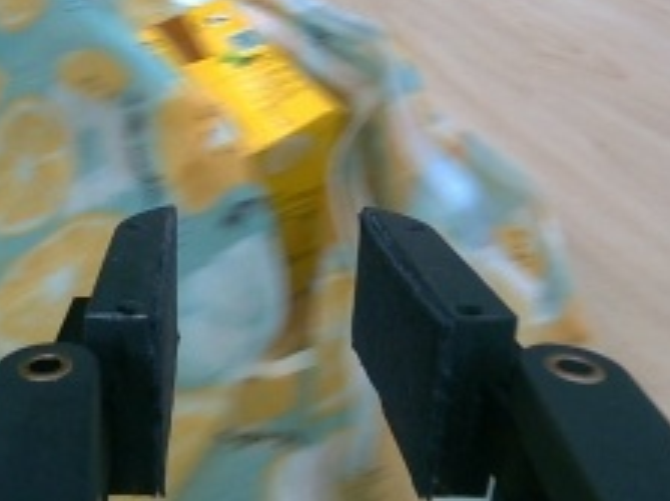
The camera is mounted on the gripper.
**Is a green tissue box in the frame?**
No

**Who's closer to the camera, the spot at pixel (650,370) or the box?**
The box

